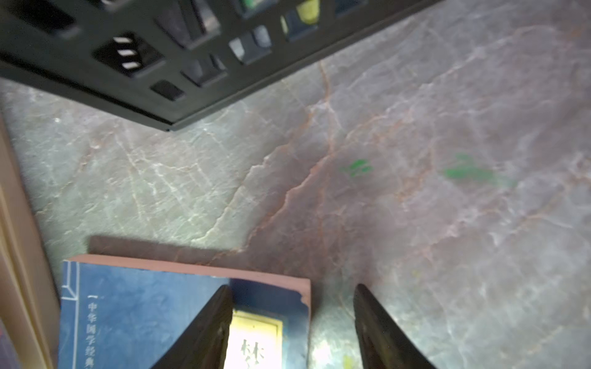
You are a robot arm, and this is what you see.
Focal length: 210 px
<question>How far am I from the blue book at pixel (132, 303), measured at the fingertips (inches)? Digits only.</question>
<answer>3.2</answer>
